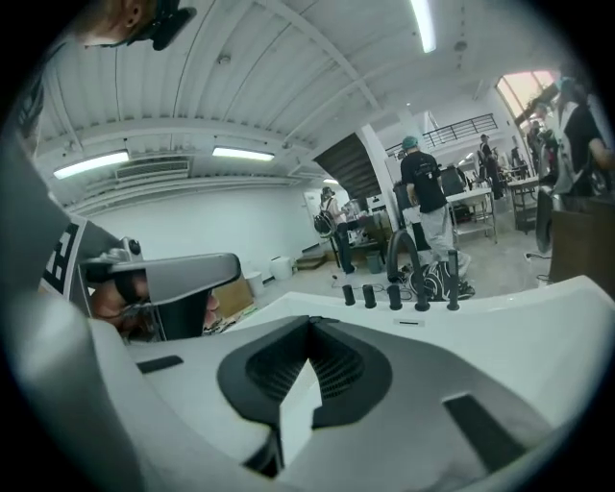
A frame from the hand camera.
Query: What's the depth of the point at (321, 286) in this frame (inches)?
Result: 91.3in
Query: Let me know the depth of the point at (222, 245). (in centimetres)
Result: 286.3cm
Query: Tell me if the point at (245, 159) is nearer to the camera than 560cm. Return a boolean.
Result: true
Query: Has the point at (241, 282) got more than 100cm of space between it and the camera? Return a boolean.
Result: true
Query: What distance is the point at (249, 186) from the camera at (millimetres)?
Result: 3460mm
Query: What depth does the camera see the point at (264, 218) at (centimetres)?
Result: 371.9cm
